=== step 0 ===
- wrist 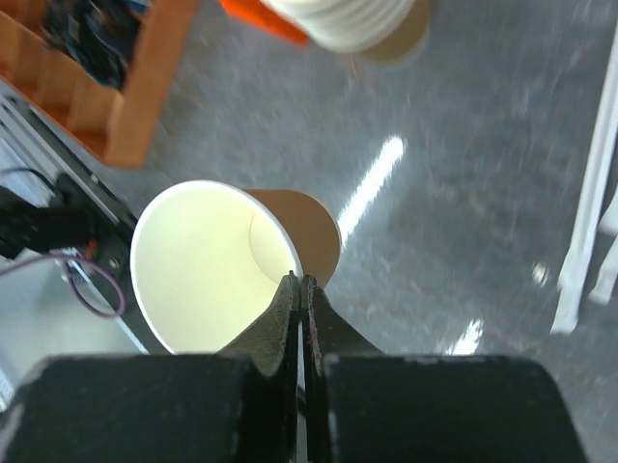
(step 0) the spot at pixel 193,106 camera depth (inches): 17.4
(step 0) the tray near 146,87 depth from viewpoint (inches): 17.2
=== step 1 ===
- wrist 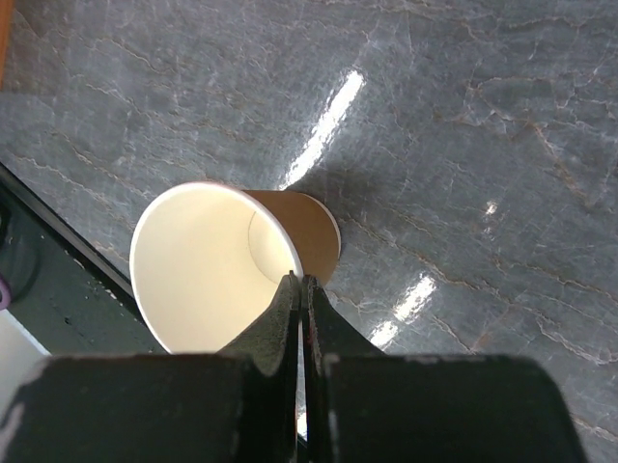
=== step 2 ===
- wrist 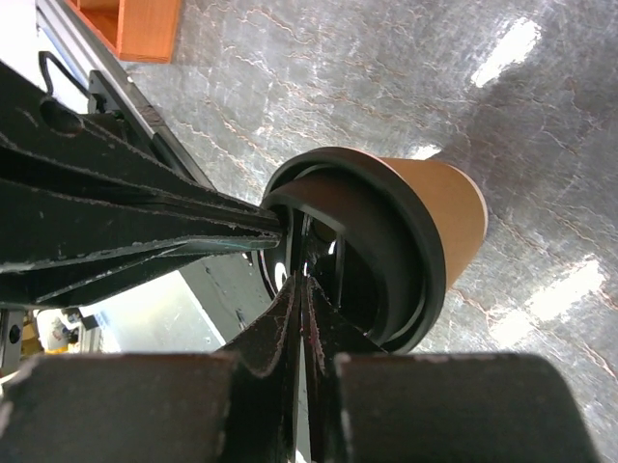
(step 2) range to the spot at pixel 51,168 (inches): 3.3
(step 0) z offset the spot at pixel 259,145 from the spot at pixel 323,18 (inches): 7.5
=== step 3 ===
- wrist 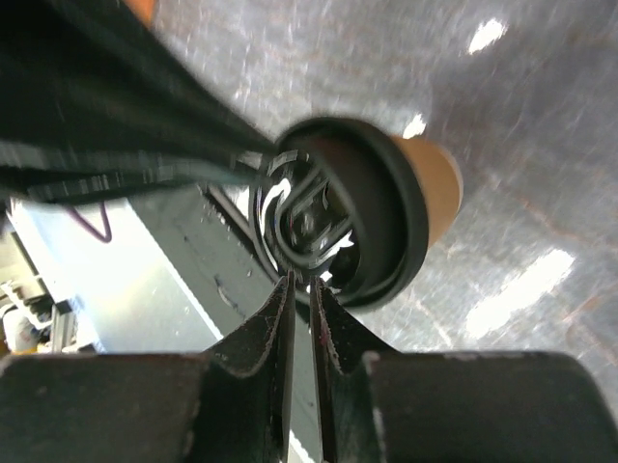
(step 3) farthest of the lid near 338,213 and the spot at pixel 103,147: lid near 338,213
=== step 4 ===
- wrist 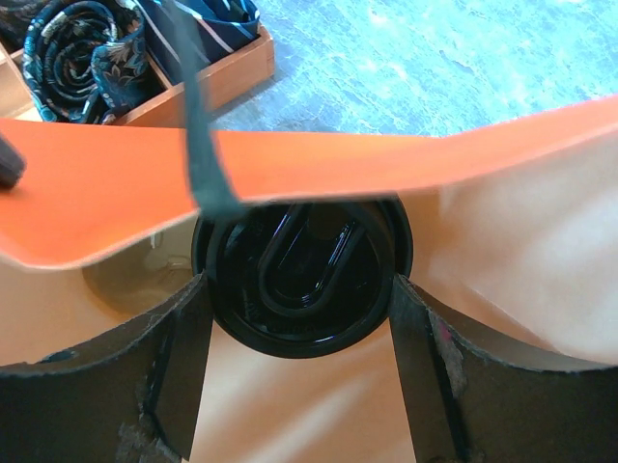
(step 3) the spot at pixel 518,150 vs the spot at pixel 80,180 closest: spot at pixel 80,180
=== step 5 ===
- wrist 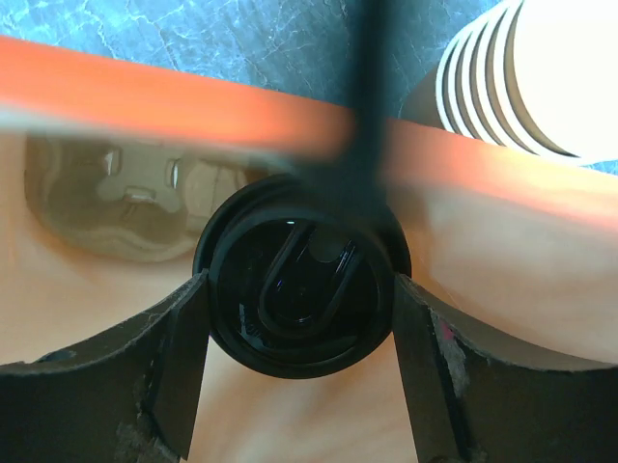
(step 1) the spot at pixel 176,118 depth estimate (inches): 10.2
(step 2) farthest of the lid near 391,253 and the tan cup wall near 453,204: tan cup wall
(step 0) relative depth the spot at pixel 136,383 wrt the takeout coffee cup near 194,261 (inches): -6.5
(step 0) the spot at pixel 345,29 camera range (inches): 8.9
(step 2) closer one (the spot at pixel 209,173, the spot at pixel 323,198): spot at pixel 323,198
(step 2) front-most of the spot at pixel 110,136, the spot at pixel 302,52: spot at pixel 110,136
